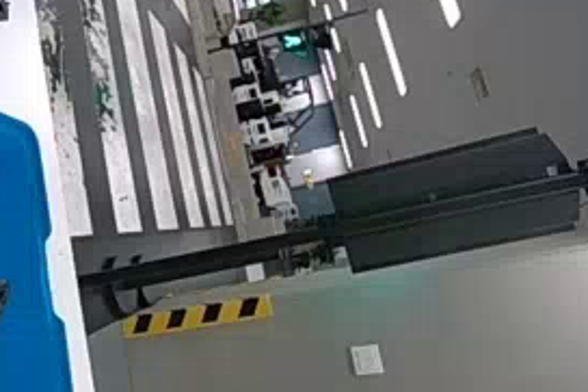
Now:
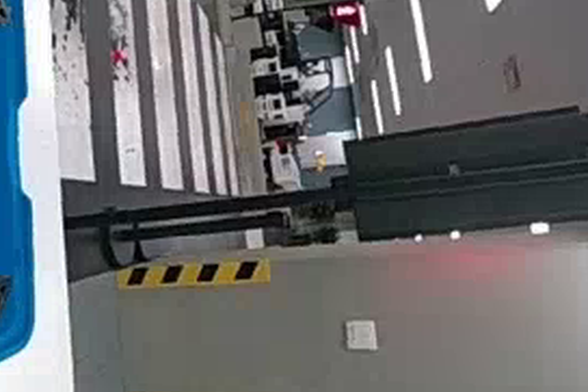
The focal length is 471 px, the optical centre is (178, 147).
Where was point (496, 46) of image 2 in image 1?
[461, 58]
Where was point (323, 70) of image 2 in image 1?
[302, 90]
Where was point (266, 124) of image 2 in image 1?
[253, 149]
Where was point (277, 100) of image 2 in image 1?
[261, 124]
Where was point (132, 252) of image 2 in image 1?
[135, 299]
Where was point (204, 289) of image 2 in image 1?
[209, 329]
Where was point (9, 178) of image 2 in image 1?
[45, 310]
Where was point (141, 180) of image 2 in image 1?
[137, 226]
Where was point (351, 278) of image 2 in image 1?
[350, 304]
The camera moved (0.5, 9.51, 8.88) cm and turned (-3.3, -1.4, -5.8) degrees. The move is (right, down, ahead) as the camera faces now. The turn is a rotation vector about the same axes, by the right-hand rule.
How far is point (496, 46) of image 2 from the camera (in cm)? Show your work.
Same point in image 1: (461, 58)
Lens distortion: small
Without the rotation = (461, 58) rotated by (3.3, 1.4, 5.8) degrees = (489, 59)
Parallax in y = 59 - 46 = 13 px
Pixels from centre = 59 - 147 = -88 px
Depth = (focal length * move down - pixels from centre * move ahead) / parallax = (471 * 9.51 - (-88) * 8.88) / 13 = (4479.21 - (-781.44)) / 13 = 5260.65 / 13 = 404.7 cm
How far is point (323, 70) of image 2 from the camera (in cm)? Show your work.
Same point in image 1: (302, 90)
Lens distortion: small
Without the rotation = (302, 90) rotated by (3.3, 1.4, 5.8) degrees = (322, 75)
Parallax in y = 75 - 70 = 5 px, too small to triangulate
Estimated depth: about 748.0 cm
